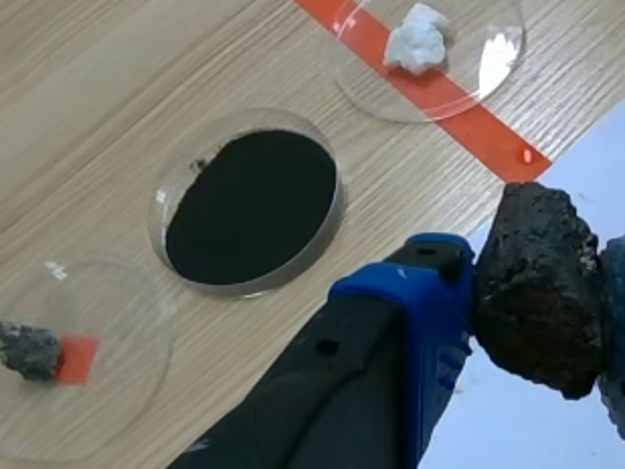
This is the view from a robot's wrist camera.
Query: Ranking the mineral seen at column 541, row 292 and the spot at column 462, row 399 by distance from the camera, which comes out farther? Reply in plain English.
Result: Probably the spot at column 462, row 399.
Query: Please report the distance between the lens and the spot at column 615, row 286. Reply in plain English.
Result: It's roughly 129 mm from the lens.
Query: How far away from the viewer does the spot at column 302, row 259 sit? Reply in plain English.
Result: Roughly 334 mm from the viewpoint.
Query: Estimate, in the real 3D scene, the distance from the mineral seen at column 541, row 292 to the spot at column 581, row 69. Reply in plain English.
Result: Looks like 238 mm.
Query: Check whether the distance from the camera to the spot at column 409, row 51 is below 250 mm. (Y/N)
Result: N
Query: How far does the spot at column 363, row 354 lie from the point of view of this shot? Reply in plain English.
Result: 103 mm, roughly.
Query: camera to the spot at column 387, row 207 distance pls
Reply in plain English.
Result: Approximately 340 mm.
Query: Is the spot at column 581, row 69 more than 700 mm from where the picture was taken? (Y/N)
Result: N
